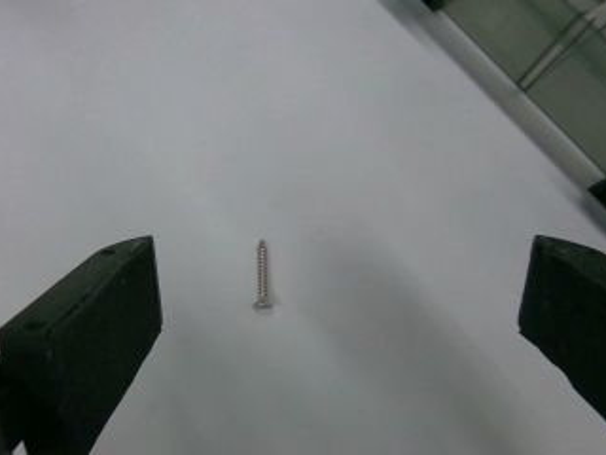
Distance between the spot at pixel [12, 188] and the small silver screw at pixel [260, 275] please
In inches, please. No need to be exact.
Straight line: 4 inches.
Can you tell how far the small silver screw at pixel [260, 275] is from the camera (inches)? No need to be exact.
Approximately 6 inches.
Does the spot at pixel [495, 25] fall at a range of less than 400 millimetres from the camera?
Yes.
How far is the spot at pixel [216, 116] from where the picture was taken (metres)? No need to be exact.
Approximately 0.16 metres.
